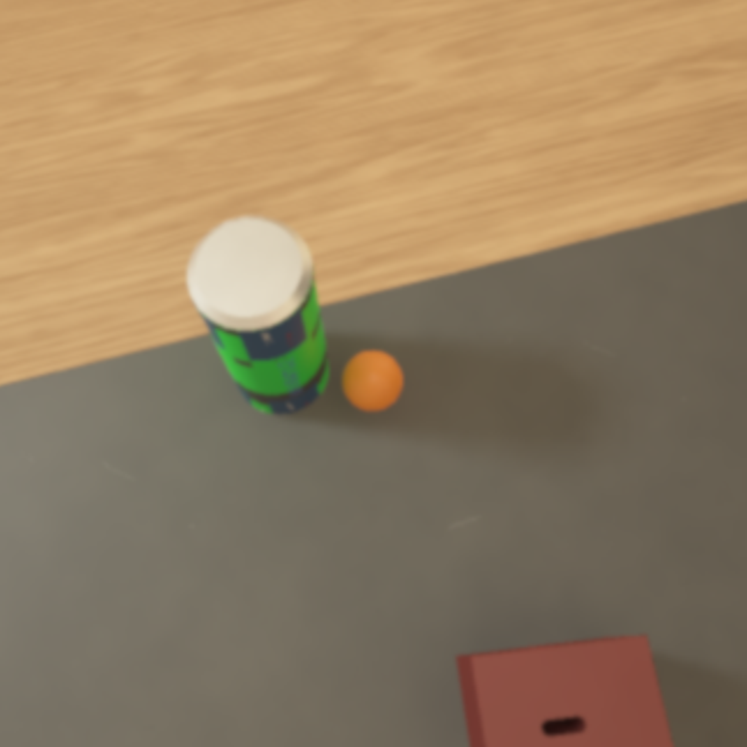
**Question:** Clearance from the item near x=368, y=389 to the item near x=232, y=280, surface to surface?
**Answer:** about 1.0 centimeters

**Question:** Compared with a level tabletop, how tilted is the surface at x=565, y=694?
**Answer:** about 0°

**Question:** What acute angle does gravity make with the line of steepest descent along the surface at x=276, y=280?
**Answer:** about 90°

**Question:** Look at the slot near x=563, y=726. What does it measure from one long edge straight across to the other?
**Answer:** about 0.6 centimeters

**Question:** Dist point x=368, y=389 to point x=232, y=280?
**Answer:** about 11.9 centimeters

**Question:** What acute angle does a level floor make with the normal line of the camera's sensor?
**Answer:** about 71°

